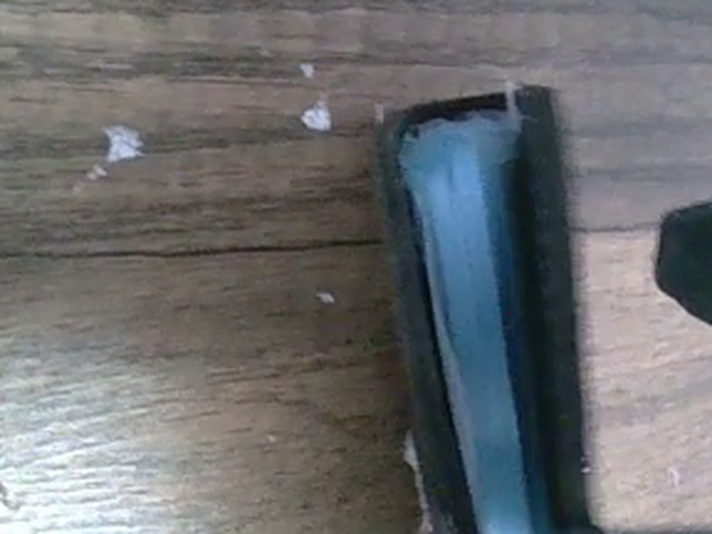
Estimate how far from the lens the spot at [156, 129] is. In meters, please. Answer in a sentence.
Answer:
The depth of the spot at [156, 129] is 0.151 meters.
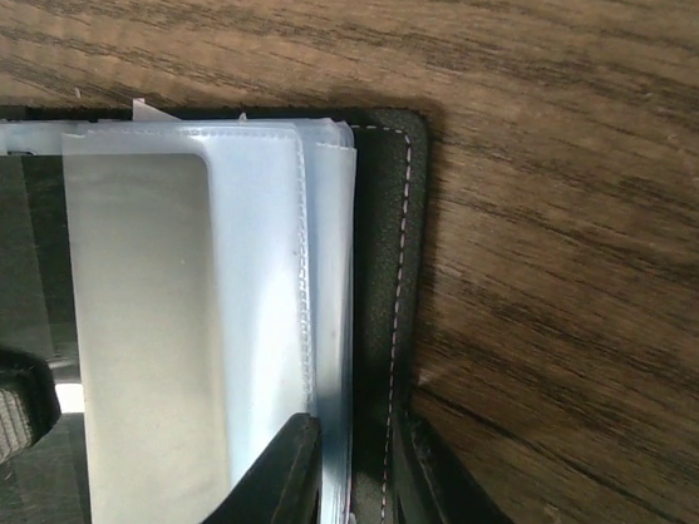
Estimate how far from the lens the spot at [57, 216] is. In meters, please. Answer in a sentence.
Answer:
The depth of the spot at [57, 216] is 0.103 meters.
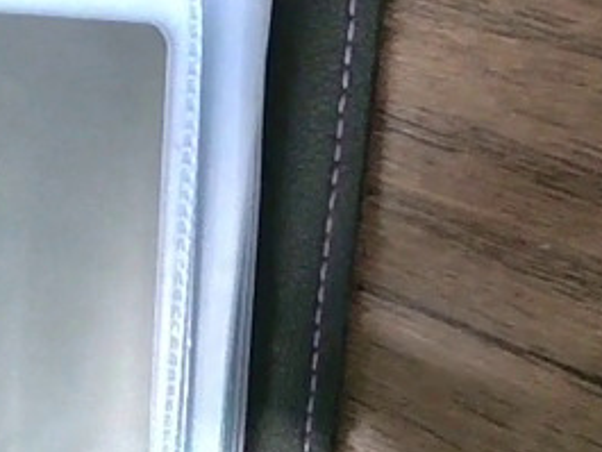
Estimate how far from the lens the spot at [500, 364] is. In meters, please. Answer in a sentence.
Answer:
The depth of the spot at [500, 364] is 0.110 meters.
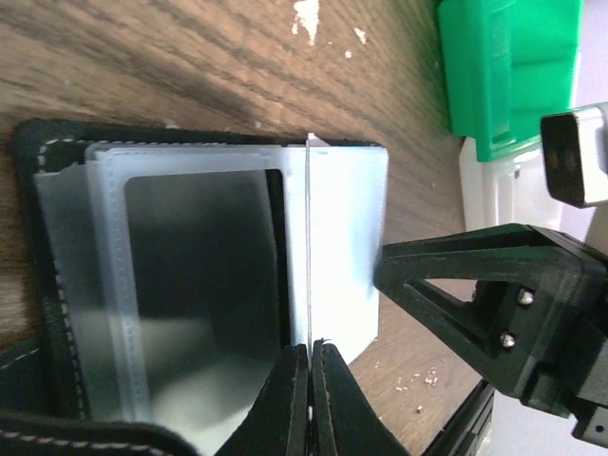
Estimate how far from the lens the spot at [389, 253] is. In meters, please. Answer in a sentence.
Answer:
The depth of the spot at [389, 253] is 0.191 meters.
